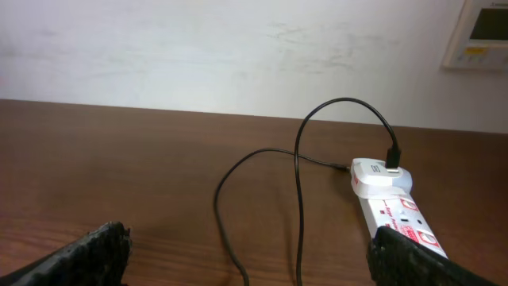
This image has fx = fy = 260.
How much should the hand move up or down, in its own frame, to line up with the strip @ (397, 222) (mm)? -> 140 millimetres down
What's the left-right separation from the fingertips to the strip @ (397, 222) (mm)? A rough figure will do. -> 170 millimetres right
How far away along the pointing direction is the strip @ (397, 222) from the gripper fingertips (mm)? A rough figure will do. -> 164 millimetres
